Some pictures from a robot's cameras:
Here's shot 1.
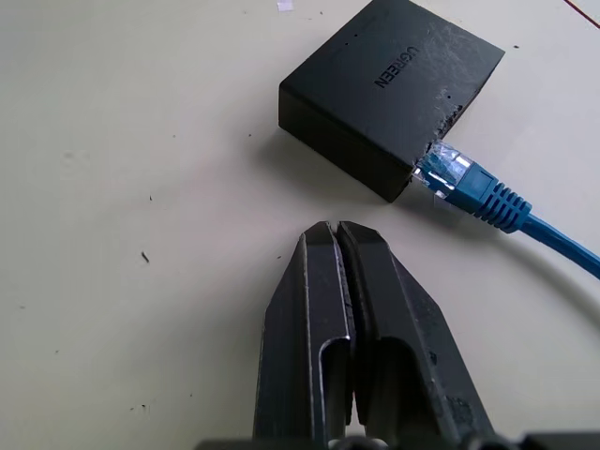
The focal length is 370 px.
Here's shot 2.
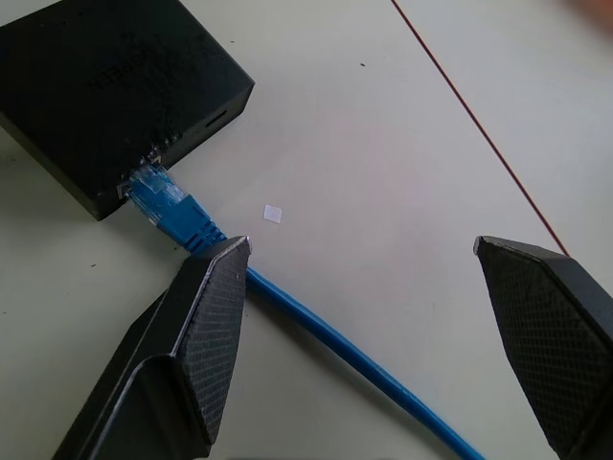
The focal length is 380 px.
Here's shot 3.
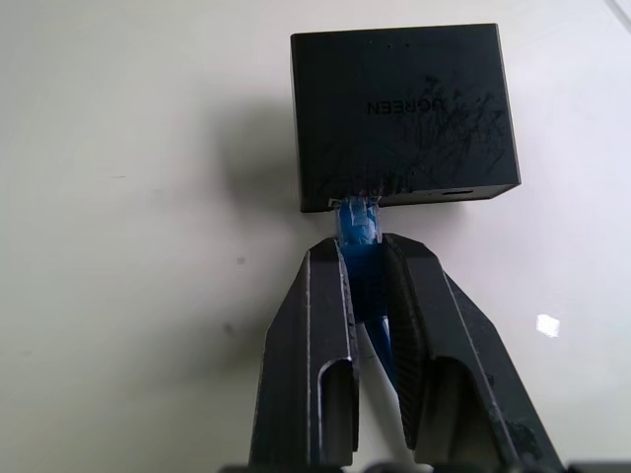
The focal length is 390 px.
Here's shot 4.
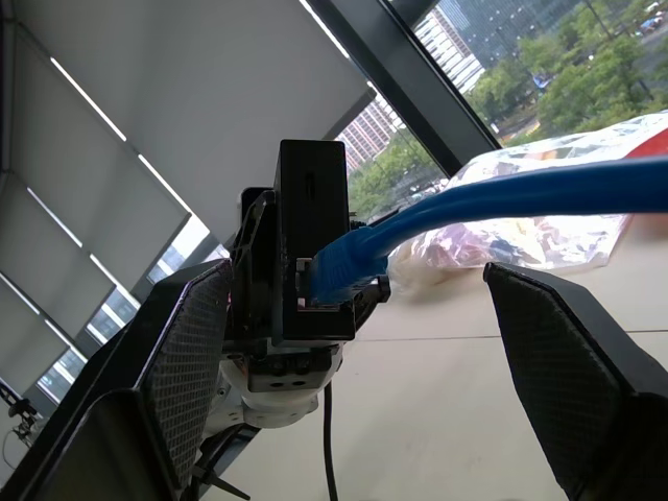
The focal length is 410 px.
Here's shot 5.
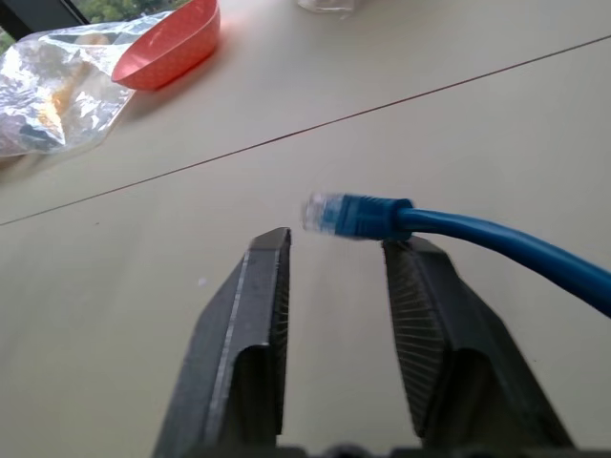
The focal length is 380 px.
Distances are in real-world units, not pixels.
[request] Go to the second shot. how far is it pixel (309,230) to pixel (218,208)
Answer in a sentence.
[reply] The distance is about 1.2 inches.
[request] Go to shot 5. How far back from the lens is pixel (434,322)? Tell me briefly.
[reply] 2.5 inches.
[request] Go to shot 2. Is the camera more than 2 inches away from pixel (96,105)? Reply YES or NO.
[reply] YES
